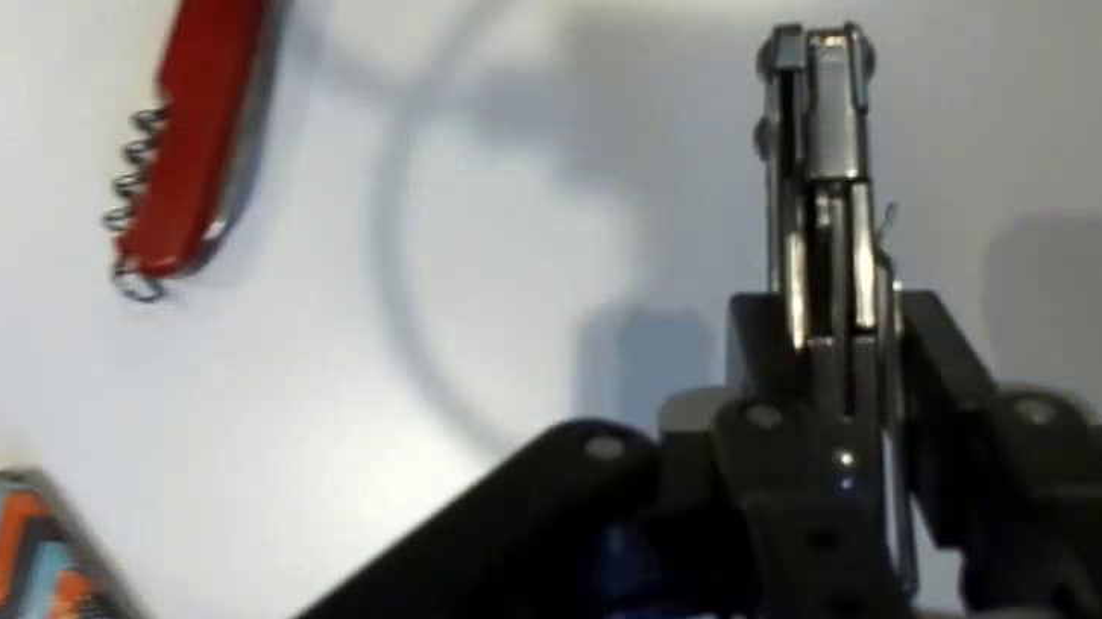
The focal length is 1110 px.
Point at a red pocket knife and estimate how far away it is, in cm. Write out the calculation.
Pixel: (210, 82)
Edges: (155, 84), (265, 116)
Span in pixels = √((265 - 155)² + (116 - 84)²) = 115 px
Physical span ≈ 2.6 cm
Depth = focal length · physical span / span in pixels = 1110 · 2.6 / 115 = 25.1 cm
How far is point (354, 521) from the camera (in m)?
0.264
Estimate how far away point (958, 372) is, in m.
0.140
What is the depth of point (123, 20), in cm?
26.9
